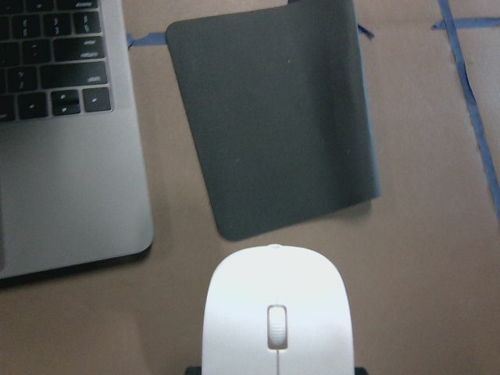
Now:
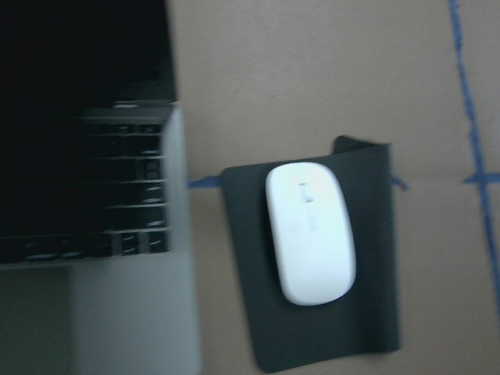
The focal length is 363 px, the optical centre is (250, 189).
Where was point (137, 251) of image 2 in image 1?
[74, 110]
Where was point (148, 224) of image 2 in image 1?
[86, 81]
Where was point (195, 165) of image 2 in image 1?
[135, 21]
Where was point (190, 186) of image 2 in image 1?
[130, 44]
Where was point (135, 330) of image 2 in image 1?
[82, 195]
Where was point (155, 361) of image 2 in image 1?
[109, 226]
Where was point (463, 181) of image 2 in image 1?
[432, 27]
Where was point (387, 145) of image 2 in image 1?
out of view
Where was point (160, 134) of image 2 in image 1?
out of view
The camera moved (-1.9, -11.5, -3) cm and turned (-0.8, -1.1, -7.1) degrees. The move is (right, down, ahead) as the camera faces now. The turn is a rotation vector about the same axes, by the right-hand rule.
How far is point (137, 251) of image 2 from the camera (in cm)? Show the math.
Match in image 1: (74, 110)
Lens distortion: small
With the camera's turn undone = (74, 110) rotated by (0.8, 1.1, 7.1) degrees = (93, 85)
Shift in y = 85 - 251 = -166 px
Pixels from centre = 85 - 189 = -104 px
Depth = (focal length × move down - pixels from centre × move ahead) / shift = (363 × (-11.5) - (-104) × (-3)) / (-166) = (-4174.5 - 312) / (-166) = -4486.5 / (-166) = 27.0 cm
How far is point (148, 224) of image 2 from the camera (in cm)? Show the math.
Match in image 1: (86, 81)
Lens distortion: small
With the camera's turn undone = (86, 81) rotated by (0.8, 1.1, 7.1) degrees = (108, 57)
Shift in y = 57 - 224 = -167 px
Pixels from centre = 57 - 189 = -132 px
Depth = (focal length × move down - pixels from centre × move ahead) / shift = (363 × (-11.5) - (-132) × (-3)) / (-167) = (-4174.5 - 396) / (-167) = -4570.5 / (-167) = 27.4 cm
